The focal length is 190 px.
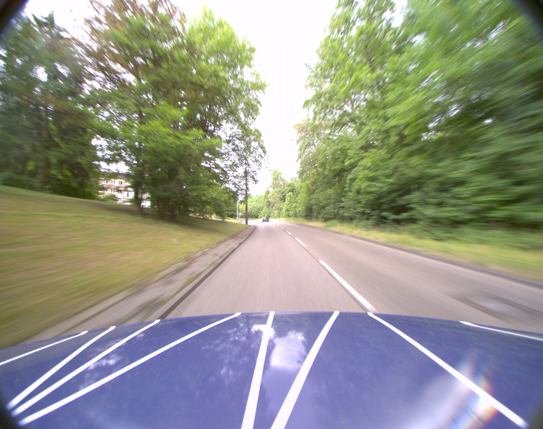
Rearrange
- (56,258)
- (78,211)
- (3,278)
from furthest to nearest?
(78,211) > (56,258) > (3,278)

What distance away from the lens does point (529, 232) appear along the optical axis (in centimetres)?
588

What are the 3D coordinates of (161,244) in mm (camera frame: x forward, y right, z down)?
(7889, -4590, 1172)

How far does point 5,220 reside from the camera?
5.69 metres

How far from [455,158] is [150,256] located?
38.2 feet

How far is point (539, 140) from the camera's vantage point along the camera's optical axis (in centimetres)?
484

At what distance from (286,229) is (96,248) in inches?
672

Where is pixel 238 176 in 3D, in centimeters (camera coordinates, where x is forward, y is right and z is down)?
(2561, -463, -544)

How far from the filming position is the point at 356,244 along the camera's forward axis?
989 centimetres

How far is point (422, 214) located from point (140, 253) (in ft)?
35.6

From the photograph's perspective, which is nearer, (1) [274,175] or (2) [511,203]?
(2) [511,203]

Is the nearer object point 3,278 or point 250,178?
point 3,278

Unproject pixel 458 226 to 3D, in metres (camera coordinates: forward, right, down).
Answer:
(6.89, 6.71, 0.37)

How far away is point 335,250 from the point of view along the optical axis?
27.7 ft

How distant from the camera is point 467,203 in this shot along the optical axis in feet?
23.5

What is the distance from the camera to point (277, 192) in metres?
66.2

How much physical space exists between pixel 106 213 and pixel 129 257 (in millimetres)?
6740

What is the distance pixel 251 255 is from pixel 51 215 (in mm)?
7810

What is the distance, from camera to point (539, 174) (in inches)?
182

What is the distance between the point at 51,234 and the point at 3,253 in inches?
72.9

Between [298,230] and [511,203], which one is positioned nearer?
[511,203]

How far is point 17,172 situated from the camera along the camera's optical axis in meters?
18.0

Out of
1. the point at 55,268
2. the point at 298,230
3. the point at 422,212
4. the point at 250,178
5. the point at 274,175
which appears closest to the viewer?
the point at 55,268
